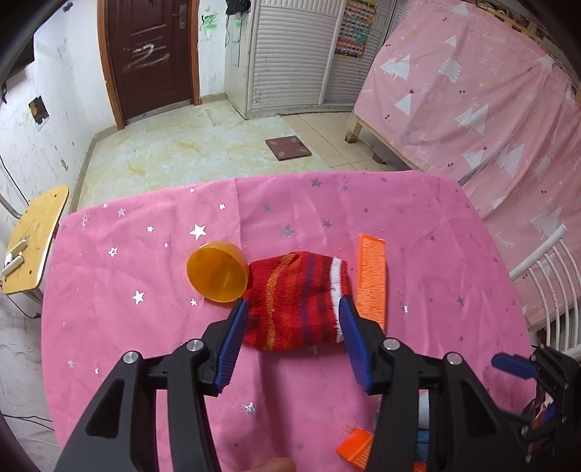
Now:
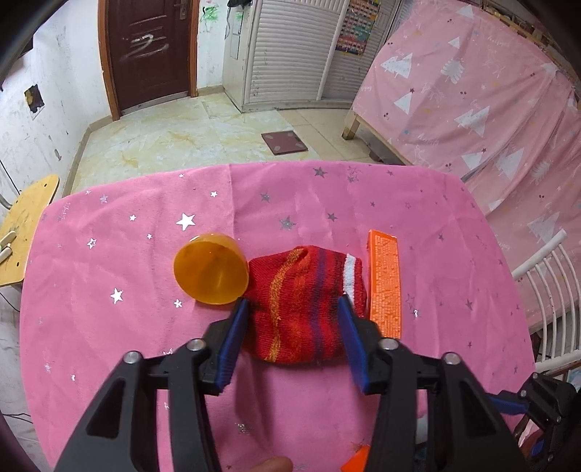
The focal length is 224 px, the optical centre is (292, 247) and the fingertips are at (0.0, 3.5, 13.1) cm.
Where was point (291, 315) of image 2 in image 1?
[284, 307]
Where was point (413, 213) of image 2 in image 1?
[405, 217]
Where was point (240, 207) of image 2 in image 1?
[245, 218]
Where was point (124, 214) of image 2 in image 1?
[141, 225]
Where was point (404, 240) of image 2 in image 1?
[395, 242]
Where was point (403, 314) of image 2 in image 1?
[391, 309]
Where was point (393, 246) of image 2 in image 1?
[380, 248]
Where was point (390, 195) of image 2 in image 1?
[383, 200]
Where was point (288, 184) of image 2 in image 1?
[287, 196]
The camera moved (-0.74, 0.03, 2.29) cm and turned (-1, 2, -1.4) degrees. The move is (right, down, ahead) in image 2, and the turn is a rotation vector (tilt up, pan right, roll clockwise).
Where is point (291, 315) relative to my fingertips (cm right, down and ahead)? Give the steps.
Match in image 1: (284, 307)
Lens distortion: too large to triangulate
Depth: about 11.3 cm
Right of the camera = (x - centre x) * depth / focal length = (291 - 292) * 11.3 / 224 = -0.1 cm
Down from the camera = (y - centre y) * depth / focal length = (315 - 247) * 11.3 / 224 = 3.4 cm
Offset = (right, down, depth) - fingertips = (-0.1, 3.4, 11.3) - (0.0, 3.5, 13.1) = (-0.1, -0.1, -1.8) cm
Between the fingers? yes
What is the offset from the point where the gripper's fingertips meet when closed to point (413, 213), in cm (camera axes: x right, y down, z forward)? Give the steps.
Match in image 1: (405, 217)
Lens distortion: too large to triangulate
Depth: about 20.5 cm
Right of the camera: about 12.5 cm
Down from the camera: about -3.5 cm
Offset = (right, down, depth) - fingertips = (12.5, -3.5, 20.5) - (0.0, 3.5, 13.1) = (12.5, -7.0, 7.4) cm
Between the fingers? no
